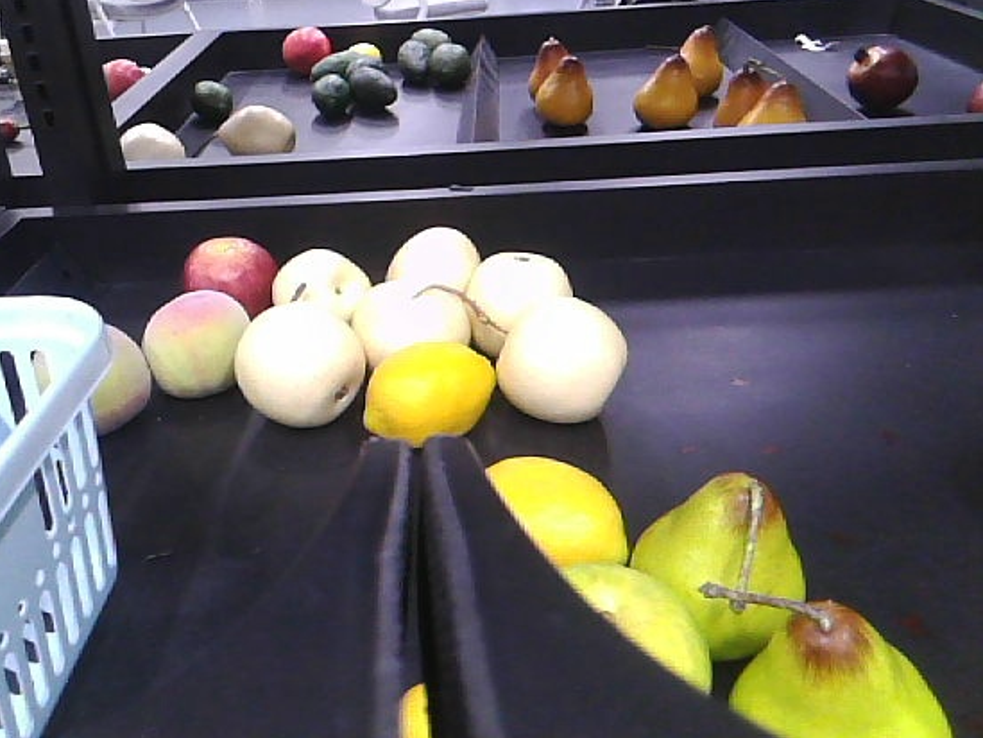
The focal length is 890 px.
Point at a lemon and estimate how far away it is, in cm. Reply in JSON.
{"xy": [432, 389], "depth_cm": 54.3}
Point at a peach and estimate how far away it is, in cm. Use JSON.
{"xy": [192, 332], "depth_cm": 61.9}
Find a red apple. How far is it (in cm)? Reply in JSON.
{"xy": [308, 45], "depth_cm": 146.3}
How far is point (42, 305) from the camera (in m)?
0.443
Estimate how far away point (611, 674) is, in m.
0.067
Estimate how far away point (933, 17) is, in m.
1.368
